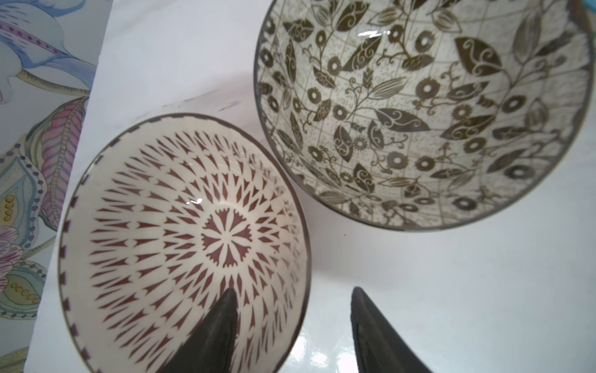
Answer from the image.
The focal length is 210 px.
nearer item, the spot at pixel x=515, y=168 vs the black-leaf bowl seen at x=419, y=106: the spot at pixel x=515, y=168
nearer item, the spot at pixel x=62, y=166 vs the red-dart bowl seen at x=181, y=238: the red-dart bowl seen at x=181, y=238
nearer item, the spot at pixel x=74, y=57 vs the spot at pixel x=408, y=277: the spot at pixel x=408, y=277
nearer item, the spot at pixel x=280, y=147 vs the spot at pixel x=236, y=205: the spot at pixel x=280, y=147
depth reading for the spot at pixel x=108, y=352: 9cm
the red-dart bowl seen at x=181, y=238 ↔ the black-leaf bowl seen at x=419, y=106 distance: 16cm
estimated 3D distance, the spot at pixel x=280, y=147 to the spot at pixel x=74, y=57: 27cm
